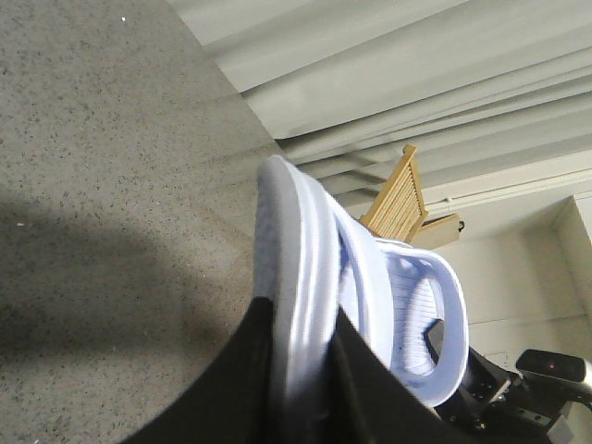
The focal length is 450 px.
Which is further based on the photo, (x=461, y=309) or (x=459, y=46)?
(x=459, y=46)

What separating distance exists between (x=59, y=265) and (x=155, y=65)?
0.287m

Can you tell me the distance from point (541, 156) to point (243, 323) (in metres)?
1.244

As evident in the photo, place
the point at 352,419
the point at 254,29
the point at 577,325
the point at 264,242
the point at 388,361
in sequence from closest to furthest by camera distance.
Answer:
1. the point at 352,419
2. the point at 264,242
3. the point at 388,361
4. the point at 254,29
5. the point at 577,325

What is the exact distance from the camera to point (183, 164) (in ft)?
1.778

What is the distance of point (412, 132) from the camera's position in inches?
39.40

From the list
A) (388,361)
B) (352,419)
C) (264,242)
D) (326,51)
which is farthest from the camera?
(326,51)

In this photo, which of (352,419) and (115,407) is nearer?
(352,419)

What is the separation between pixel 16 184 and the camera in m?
0.306

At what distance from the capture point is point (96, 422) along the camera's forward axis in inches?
12.96

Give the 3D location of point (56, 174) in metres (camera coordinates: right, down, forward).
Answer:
(-0.179, -0.022, 0.343)

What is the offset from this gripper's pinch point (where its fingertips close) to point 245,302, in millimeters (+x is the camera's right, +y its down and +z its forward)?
(-70, 103, 511)

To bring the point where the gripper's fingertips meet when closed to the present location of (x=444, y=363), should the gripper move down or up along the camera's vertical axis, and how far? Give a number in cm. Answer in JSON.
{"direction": "down", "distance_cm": 5.7}

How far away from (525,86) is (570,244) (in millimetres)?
960

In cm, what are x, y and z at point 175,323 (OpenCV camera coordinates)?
(-11.9, 11.8, 45.0)

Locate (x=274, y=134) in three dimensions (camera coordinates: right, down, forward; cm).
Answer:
(-4.6, -14.1, 93.2)

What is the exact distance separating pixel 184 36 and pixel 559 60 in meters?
0.650

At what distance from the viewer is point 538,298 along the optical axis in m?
1.672

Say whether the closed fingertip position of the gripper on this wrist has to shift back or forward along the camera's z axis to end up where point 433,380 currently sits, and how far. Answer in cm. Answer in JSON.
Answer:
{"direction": "forward", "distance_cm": 13.2}

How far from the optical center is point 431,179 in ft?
4.013

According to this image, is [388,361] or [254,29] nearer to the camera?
[388,361]

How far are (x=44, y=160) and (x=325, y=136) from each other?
701 mm

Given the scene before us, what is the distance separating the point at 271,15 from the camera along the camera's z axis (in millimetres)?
644

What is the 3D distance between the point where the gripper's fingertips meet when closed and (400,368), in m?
0.170

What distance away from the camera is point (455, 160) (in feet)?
3.752

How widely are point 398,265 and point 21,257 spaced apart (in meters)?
0.241

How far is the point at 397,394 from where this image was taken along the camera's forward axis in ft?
0.244
